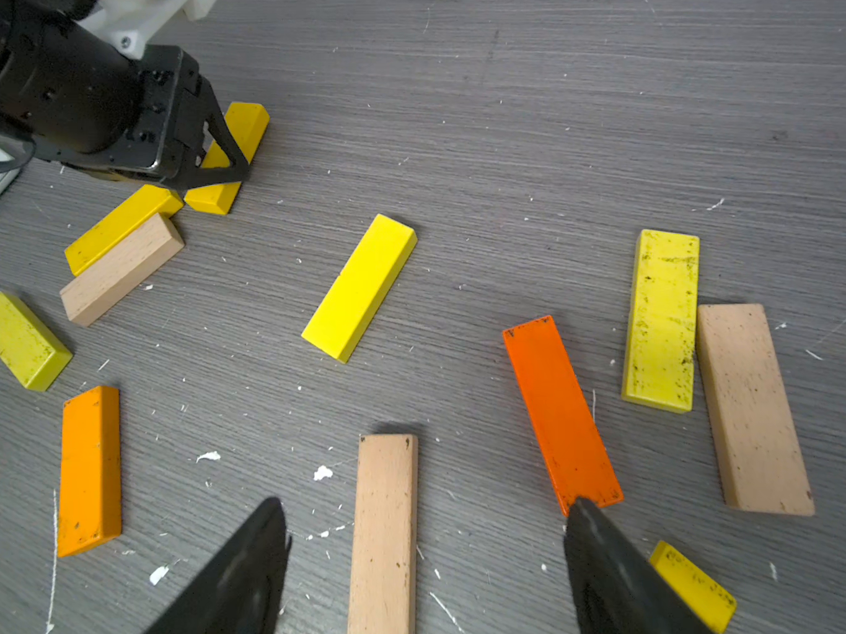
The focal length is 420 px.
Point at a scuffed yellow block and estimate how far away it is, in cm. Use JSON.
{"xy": [659, 355], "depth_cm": 20.8}
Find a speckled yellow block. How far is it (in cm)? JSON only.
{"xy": [713, 605], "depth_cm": 17.0}
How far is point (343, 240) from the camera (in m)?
0.292
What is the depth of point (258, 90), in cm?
37.2
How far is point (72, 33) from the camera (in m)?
0.194
